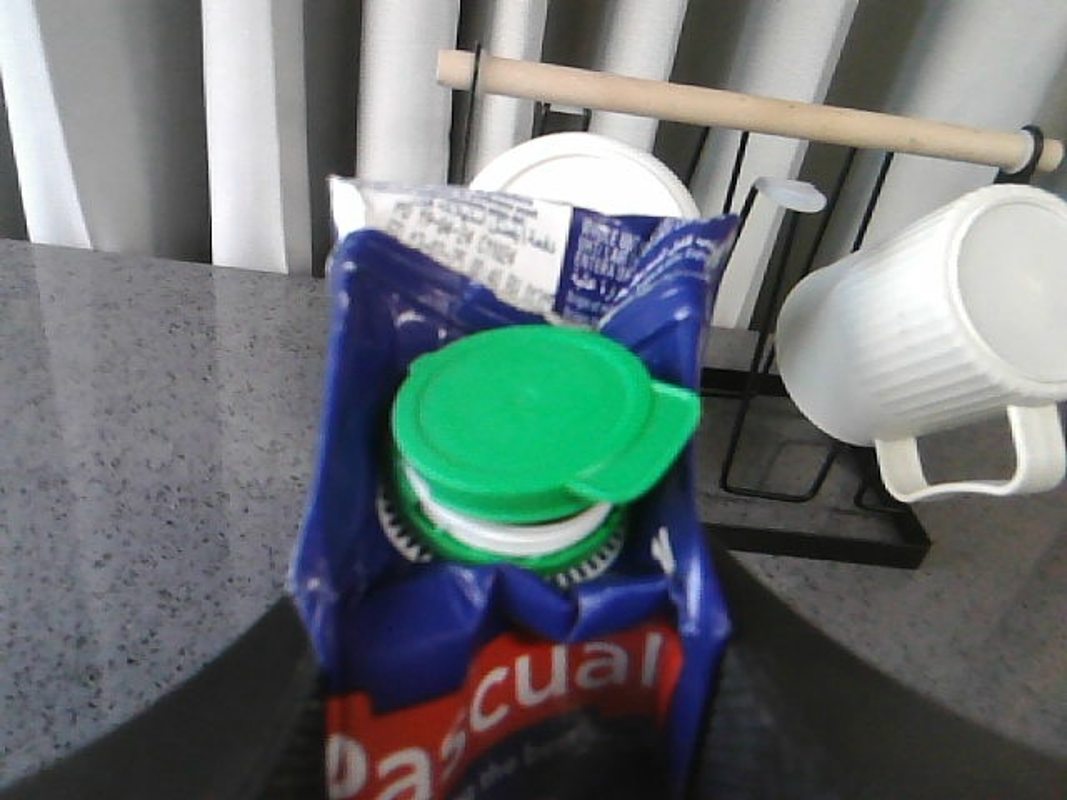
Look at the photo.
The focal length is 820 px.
Which direction, right or left, gets the green cap at pixel (527,424) over to the cup? right
Which is it for the green cap at pixel (527,424) to reach the cup: farther from the camera, or closer to it? farther
Does the green cap at pixel (527,424) span less than 2.1 cm in width? (yes/no) No
